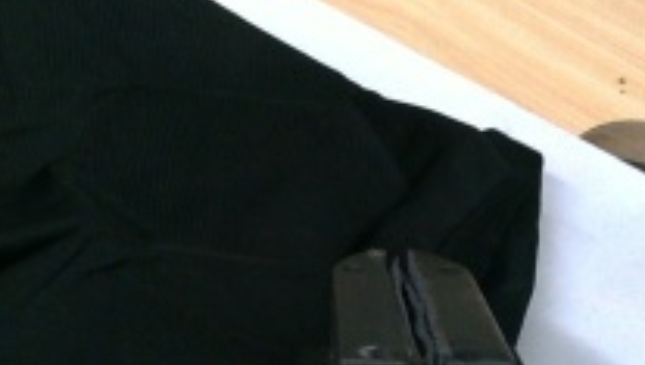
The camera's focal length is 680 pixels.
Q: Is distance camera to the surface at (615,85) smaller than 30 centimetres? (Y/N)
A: Y
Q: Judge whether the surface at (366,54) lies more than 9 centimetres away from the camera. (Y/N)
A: Y
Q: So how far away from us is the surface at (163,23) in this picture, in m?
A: About 0.172 metres from the camera.
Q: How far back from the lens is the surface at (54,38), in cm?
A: I'd estimate 17.2 centimetres.
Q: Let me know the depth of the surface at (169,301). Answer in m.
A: Somewhere near 0.123 metres.
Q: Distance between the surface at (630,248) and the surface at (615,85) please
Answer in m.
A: Just about 0.071 metres.
